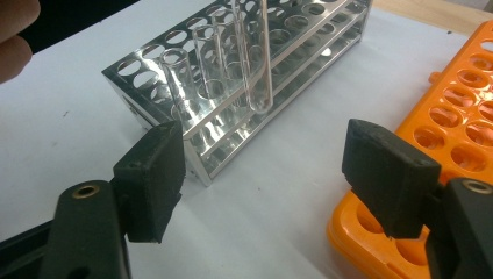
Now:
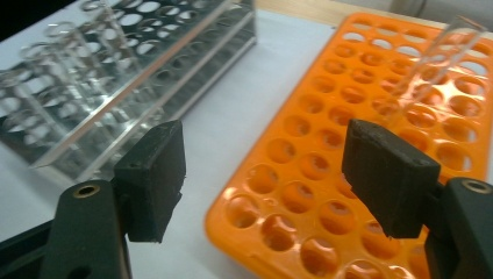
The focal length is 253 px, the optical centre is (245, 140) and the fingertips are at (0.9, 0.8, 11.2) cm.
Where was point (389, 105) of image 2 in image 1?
out of view
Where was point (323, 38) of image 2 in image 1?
[436, 43]
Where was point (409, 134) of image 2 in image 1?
out of view
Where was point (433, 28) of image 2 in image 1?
out of view
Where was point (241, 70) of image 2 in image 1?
[343, 67]
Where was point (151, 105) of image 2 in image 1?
[268, 93]
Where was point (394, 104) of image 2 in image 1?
out of view
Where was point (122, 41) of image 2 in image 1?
[252, 27]
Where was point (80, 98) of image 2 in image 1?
[225, 78]
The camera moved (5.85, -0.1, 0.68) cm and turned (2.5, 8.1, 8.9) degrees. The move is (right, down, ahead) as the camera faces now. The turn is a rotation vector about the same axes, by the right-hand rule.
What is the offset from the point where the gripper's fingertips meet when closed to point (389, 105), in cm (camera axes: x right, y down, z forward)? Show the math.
Match in image 1: out of view, so can't triangulate
Estimated depth ≈ 17.2 cm
Right of the camera = (x - centre x) × depth / focal length = (389 - 245) × 17.2 / 253 = 9.8 cm
Down from the camera = (y - centre y) × depth / focal length = (105 - 140) × 17.2 / 253 = -2.4 cm
From the fingertips = (right, down, depth) - fingertips = (9.8, -2.4, 17.2) - (0.9, 0.8, 11.2) = (8.9, -3.2, 6.0) cm
Between the fingers? no
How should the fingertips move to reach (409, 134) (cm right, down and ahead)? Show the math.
Match in image 1: out of view, so can't triangulate
Estimated depth ≈ 15.8 cm
Right of the camera ≈ 10.4 cm
Down from the camera ≈ -0.4 cm
From the fingertips = (right, down, depth) - fingertips = (10.4, -0.4, 15.8) - (0.9, 0.8, 11.2) = (9.5, -1.2, 4.6) cm
Between the fingers? no
